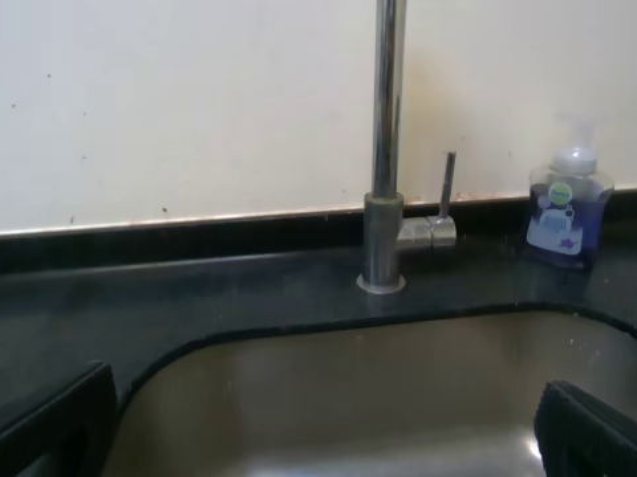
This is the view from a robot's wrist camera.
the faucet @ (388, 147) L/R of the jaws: right
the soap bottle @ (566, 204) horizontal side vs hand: right
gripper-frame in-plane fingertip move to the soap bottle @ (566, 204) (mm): right by 247, down by 105
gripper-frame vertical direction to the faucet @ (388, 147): down
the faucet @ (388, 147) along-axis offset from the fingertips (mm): 314
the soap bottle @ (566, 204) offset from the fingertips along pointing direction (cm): 35.8
